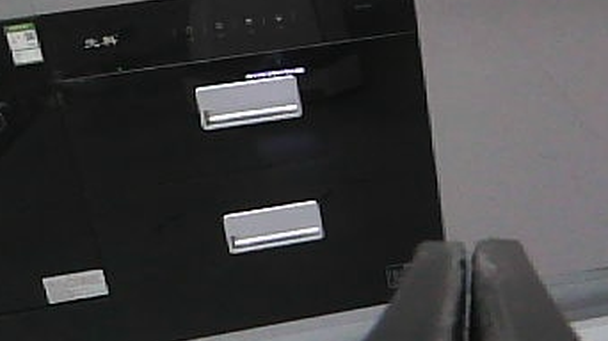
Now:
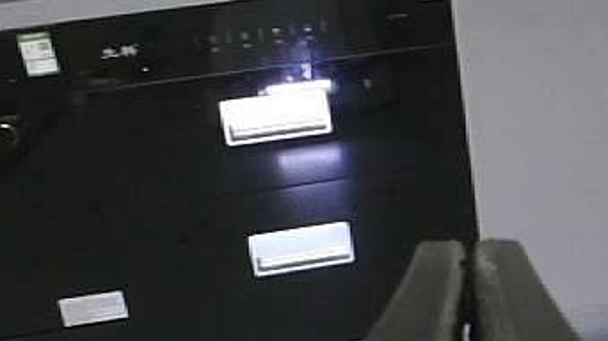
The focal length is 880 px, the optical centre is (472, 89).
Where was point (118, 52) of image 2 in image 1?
[99, 42]
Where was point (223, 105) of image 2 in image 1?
[199, 91]
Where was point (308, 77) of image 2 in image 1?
[280, 64]
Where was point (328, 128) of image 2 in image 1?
[298, 112]
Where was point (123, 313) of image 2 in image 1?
[104, 290]
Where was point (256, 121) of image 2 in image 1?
[231, 106]
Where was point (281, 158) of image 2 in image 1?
[254, 142]
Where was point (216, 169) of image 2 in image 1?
[191, 152]
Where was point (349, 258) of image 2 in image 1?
[319, 235]
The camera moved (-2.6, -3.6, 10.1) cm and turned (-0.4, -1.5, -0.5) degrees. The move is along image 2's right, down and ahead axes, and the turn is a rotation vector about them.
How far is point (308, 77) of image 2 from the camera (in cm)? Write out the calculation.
In image 1: (280, 64)
Lens distortion: small
Without the rotation = (280, 64) rotated by (0.4, 1.5, 0.5) degrees = (304, 56)
Shift in y = 56 − 77 = -21 px
Pixels from centre = 56 − 89 = -33 px
Depth = (focal length × move down − pixels from centre × move ahead) ÷ shift = (880 × (-3.6) − (-33) × 10.1) ÷ (-21) = (-3168 − (-333.3)) ÷ (-21) = -2834.7 ÷ (-21) = 135.0 cm
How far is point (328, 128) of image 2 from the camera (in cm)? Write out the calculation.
In image 1: (298, 112)
Lens distortion: small
Without the rotation = (298, 112) rotated by (0.4, 1.5, 0.5) degrees = (322, 104)
Shift in y = 104 − 128 = -24 px
Pixels from centre = 104 − 89 = 15 px
Depth = (focal length × move down − pixels from centre × move ahead) ÷ shift = (880 × (-3.6) − 15 × 10.1) ÷ (-24) = (-3168 − 151.5) ÷ (-24) = -3319.5 ÷ (-24) = 138.3 cm
